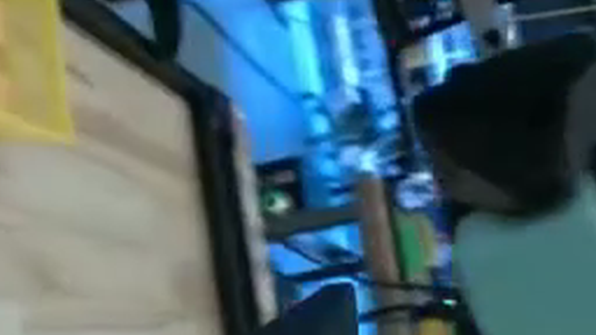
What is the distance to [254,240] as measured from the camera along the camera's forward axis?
3.067ft

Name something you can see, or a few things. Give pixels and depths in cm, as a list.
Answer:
- cube (545,289): 15.4 cm

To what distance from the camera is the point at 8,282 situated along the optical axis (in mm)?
500

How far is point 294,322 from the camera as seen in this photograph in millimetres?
92

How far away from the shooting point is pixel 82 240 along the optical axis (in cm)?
59.2

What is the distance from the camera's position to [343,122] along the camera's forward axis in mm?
5070

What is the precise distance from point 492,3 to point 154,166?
563mm

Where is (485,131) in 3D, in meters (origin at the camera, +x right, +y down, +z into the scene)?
(0.049, -0.009, 0.190)

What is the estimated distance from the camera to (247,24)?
4.571 metres

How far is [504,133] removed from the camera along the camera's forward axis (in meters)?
0.186

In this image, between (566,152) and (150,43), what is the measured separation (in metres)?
0.628

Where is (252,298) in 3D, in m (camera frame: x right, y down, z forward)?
(-0.045, 0.146, 0.860)

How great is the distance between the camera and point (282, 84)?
5.030 meters
